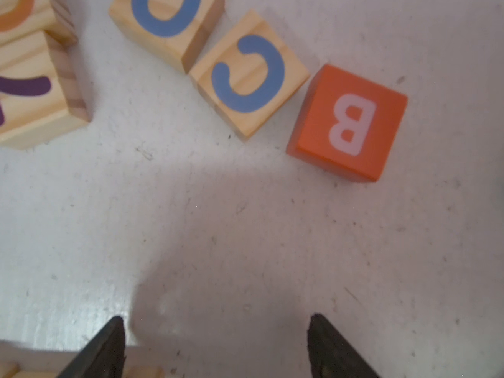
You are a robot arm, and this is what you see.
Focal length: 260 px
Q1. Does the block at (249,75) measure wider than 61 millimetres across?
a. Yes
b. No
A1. b. No

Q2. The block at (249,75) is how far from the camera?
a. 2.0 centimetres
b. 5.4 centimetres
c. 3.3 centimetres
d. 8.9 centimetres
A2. d. 8.9 centimetres

